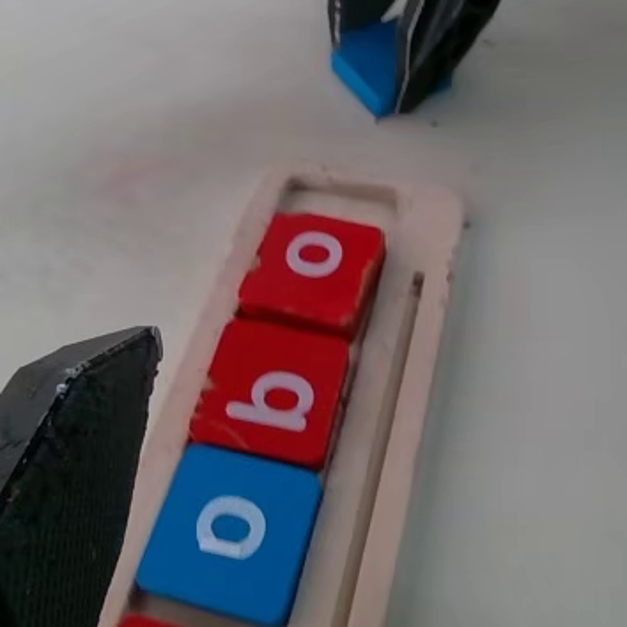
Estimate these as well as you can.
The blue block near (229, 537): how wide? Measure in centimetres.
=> About 3.2 cm.
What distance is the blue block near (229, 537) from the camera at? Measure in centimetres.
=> 14.0 cm from the camera.
